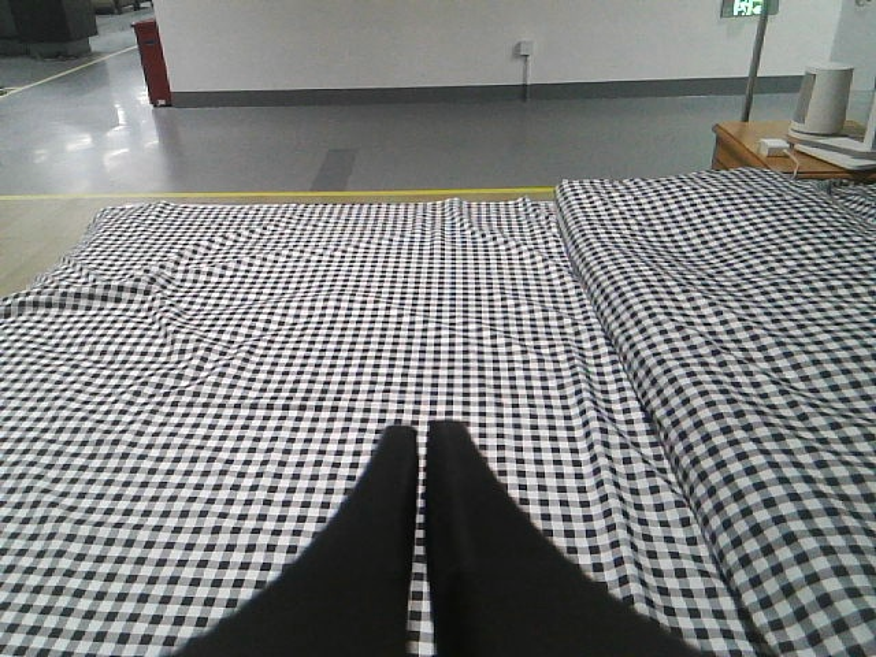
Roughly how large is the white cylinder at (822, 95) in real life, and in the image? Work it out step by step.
True size ≈ 17.1 cm
Edges: (816, 133), (828, 63)
Size in the image = √((828 − 816)² + (133 − 63)²) = 71 px
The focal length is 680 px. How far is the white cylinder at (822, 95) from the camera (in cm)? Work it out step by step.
Distance = focal length × true size / size in the image = 680 × 17.1 / 71 = 163.8 cm
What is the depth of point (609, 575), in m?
0.620
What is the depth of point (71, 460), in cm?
78.5
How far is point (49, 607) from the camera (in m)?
0.611
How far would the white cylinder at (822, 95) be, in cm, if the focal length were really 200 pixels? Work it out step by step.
Distance = focal length × true size / size in the image = 200 × 17.1 / 71 = 48.2 cm
